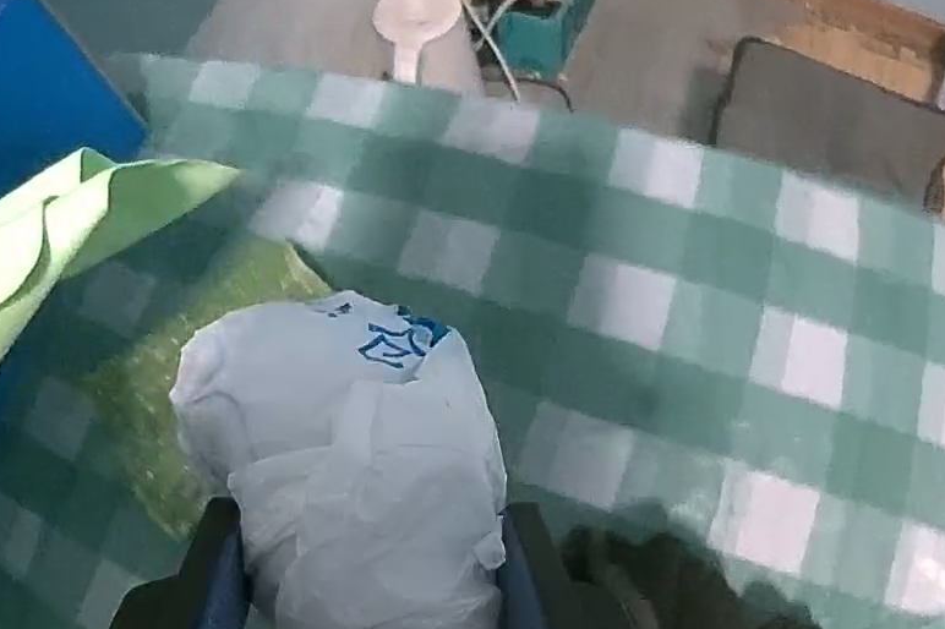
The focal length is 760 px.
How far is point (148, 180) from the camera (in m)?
0.168
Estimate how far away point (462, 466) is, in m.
0.106
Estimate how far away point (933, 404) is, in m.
0.214
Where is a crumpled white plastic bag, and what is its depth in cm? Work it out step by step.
Pixel: (354, 474)
Edge pixels: (254, 601), (504, 509)
Span in pixels = √((504 - 254)² + (601 - 509)²) = 266 px
True span ≈ 3.9 cm
Distance from the camera = focal length · true span / span in pixels = 760 · 3.9 / 266 = 11.1 cm
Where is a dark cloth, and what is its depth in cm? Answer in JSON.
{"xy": [695, 606], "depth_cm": 18.9}
